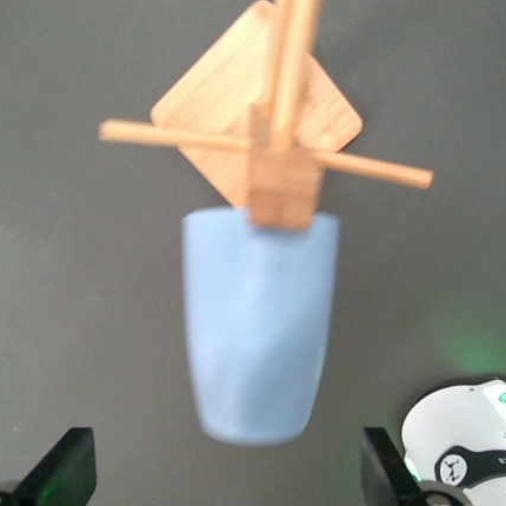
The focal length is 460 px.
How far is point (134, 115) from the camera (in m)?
0.47
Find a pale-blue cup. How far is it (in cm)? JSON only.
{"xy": [258, 284], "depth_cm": 19.7}
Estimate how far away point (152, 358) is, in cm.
59.4
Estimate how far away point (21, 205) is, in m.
0.51
